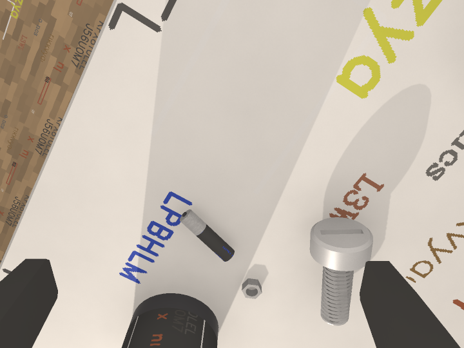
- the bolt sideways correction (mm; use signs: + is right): +72
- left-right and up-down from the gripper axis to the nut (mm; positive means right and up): +22, -117
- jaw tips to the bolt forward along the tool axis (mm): 78
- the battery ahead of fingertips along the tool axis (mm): 108
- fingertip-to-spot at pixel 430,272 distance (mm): 211
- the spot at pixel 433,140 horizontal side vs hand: right
